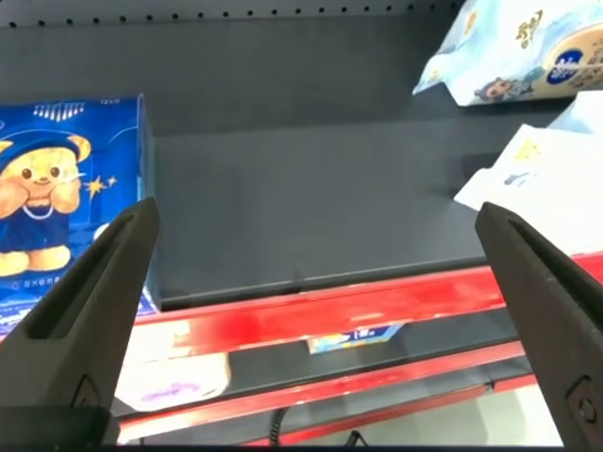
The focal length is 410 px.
Tell me which of the surface at (91, 384) and the surface at (230, 93) sits nearer to the lens.
Answer: the surface at (91, 384)
depth from camera for the surface at (523, 84)
No need to be exact.
Answer: about 36 centimetres
What distance separates the surface at (356, 94) from the camera? No need to be exact.
Answer: about 38 centimetres
How far from the camera would you say the surface at (106, 371) is? No need to be exact.
Answer: about 9 centimetres
What's the length of the vector from the surface at (568, 379) to the surface at (106, 371)? No need to be exact.
Answer: about 10 centimetres
Depth of the surface at (568, 379) from the viewer? No need to be exact.
Answer: about 9 centimetres
What distance separates the surface at (113, 101) from the camera? No need to be exact.
Answer: about 28 centimetres
